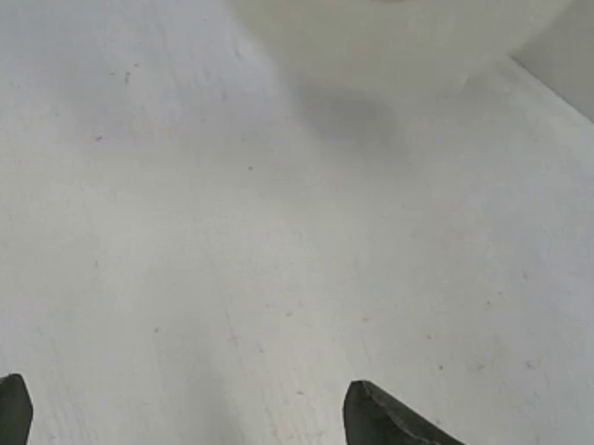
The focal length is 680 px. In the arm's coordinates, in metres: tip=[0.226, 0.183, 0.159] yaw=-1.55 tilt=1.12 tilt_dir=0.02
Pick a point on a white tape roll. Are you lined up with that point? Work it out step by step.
White tape roll: pixel (424, 40)
Where the gripper would land if lowered vertically: (197, 439)
Error right in the picture ≈ 0.073 m
Error up in the picture ≈ 0.120 m
Picture right, in the arm's axes = (cos(yaw), sin(yaw)) = (cos(-1.55), sin(-1.55)) = (0.021, -1.000)
Picture up, in the arm's axes = (-sin(yaw), cos(yaw)) = (1.000, 0.021)
Move = error right * picture right + error up * picture up = 0.073 * (0.021, -1.000) + 0.120 * (1.000, 0.021) = (0.122, -0.070) m
Goal = tip + move = (0.226, 0.183) + (0.122, -0.070) = (0.348, 0.113) m
Distance to move = sqrt(0.122^2 + (-0.070)^2) = 0.141 m
Lined up (within 0.02 m)? 0.141 >= 0.02, so no
